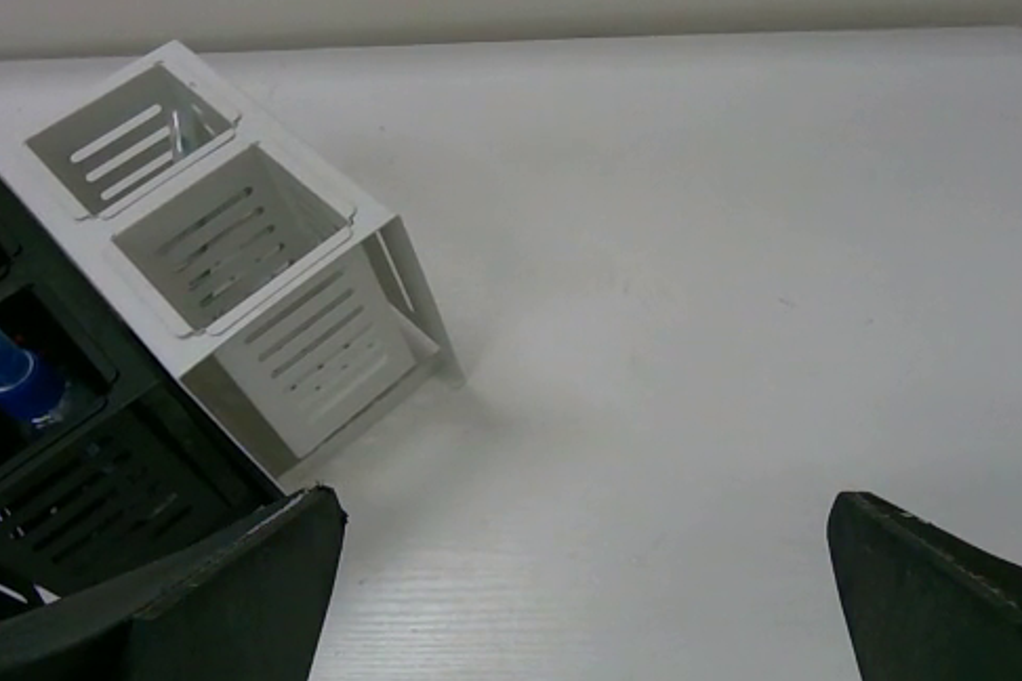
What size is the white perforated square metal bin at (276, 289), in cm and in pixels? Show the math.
Actual size ~ 20.6 cm
Edge pixels: (104, 85), (383, 410)
Apparent size = sqrt((383 - 104)**2 + (410 - 85)**2) = 428 px
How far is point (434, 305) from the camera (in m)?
0.391
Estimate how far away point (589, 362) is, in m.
0.445
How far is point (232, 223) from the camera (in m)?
0.381
